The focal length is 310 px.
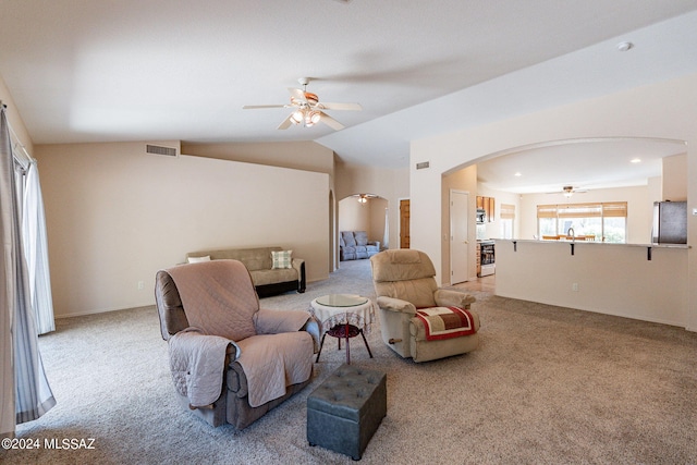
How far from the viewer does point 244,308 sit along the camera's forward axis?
2746 millimetres

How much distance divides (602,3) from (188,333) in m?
4.14

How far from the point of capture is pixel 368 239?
531 inches

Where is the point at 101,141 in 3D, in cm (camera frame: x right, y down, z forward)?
(-374, -139, 470)

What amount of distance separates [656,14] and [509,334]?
3.41m

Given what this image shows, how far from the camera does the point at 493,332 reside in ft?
12.6

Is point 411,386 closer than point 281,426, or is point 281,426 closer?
point 281,426

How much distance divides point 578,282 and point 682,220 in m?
2.15

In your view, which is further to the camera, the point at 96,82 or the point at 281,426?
the point at 96,82

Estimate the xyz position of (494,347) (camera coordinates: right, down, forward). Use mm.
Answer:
(1596, 1258, 3377)

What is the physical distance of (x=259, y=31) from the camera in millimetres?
2482

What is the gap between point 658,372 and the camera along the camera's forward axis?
279cm

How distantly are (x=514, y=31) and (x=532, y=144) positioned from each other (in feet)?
8.24

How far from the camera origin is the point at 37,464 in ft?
5.93

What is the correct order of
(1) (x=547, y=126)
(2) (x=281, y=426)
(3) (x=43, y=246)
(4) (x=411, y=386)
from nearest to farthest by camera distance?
(2) (x=281, y=426), (4) (x=411, y=386), (3) (x=43, y=246), (1) (x=547, y=126)

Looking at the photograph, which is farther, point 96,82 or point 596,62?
point 596,62

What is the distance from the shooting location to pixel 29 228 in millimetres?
3582

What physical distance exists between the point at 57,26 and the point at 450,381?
3.95m

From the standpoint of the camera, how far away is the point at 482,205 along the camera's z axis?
8.75m

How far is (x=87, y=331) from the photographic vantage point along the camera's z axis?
157 inches

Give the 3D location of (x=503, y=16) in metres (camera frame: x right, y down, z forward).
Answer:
(1.31, -1.82, 2.62)

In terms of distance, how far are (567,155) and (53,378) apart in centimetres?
876

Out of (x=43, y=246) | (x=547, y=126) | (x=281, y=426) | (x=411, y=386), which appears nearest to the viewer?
(x=281, y=426)
